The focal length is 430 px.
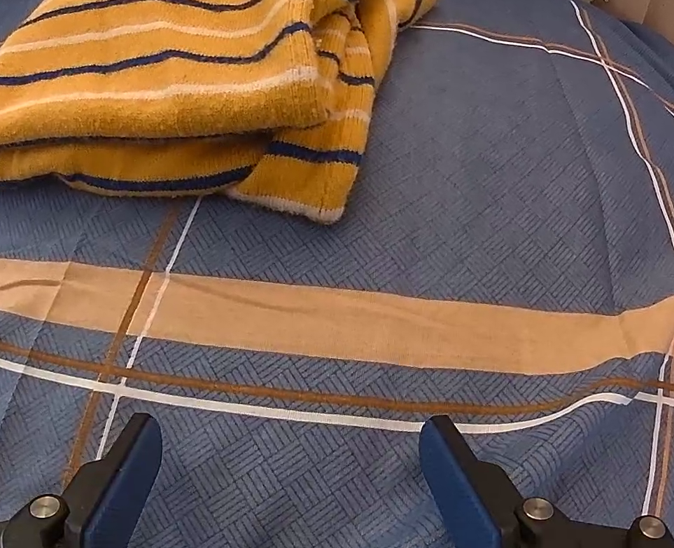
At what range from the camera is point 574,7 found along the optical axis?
27.4 cm

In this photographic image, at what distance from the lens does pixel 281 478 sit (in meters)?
0.12

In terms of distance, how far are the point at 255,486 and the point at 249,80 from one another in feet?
0.42

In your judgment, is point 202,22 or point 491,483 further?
point 202,22

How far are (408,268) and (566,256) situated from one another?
71 millimetres

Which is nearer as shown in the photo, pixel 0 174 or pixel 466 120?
pixel 0 174

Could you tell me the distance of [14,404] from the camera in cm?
11.5

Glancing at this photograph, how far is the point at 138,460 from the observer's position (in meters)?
0.09

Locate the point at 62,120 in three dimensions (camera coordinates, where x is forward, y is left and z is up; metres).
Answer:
(0.133, 0.103, 0.062)

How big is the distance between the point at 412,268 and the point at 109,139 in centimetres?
12.4

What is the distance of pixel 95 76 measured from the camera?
14.1 cm

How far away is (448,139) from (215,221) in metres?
0.11

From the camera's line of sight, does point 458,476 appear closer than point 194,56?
Yes

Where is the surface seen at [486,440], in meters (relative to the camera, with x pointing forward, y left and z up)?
(0.126, -0.049, -0.053)

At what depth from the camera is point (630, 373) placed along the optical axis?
12.1cm

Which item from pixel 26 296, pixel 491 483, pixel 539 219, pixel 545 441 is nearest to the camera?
pixel 491 483

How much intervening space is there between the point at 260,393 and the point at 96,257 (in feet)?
0.28

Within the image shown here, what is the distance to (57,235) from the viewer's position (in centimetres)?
15.1

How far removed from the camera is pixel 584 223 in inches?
6.72

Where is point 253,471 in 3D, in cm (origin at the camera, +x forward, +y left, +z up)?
(11.7, 2.4, -5.9)

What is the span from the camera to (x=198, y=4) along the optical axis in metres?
0.16

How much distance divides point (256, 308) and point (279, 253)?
23mm

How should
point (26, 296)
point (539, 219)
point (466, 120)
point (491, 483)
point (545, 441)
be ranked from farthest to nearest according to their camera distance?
point (466, 120), point (539, 219), point (26, 296), point (545, 441), point (491, 483)
